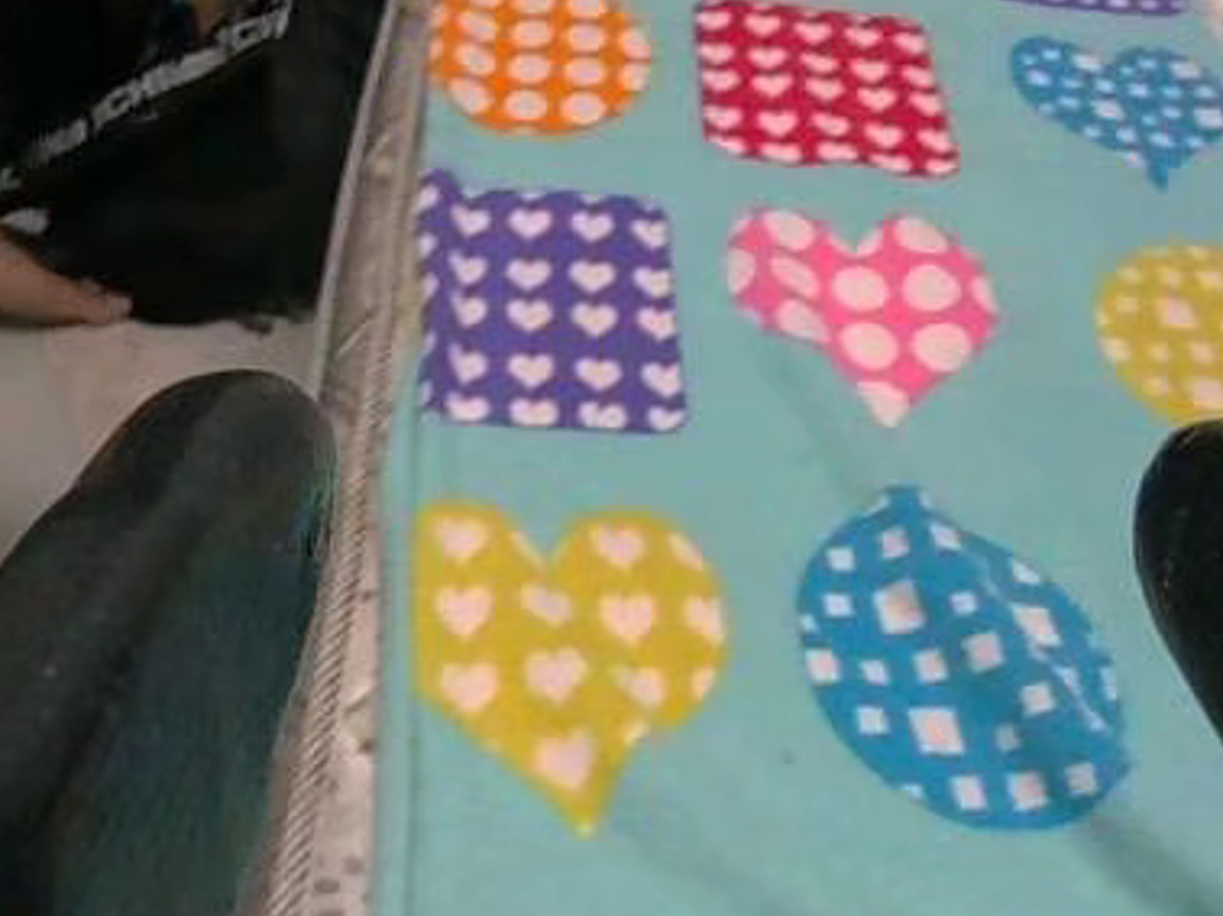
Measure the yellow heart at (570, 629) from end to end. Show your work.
Real size ≈ 12.3 cm
Opposite edges: (432, 506), (676, 723)
Apparent size = √((676 − 432)² + (723 − 506)²) = 327 px
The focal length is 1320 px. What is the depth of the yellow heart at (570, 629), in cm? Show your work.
Distance from the camera = focal length × real size / apparent size = 1320 × 12.3 / 327 = 49.7 cm
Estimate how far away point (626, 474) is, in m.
0.525
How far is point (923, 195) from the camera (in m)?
0.669
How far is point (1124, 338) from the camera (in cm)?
61.8
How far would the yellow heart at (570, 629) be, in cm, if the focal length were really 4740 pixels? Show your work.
Distance from the camera = focal length × real size / apparent size = 4740 × 12.3 / 327 = 178.3 cm
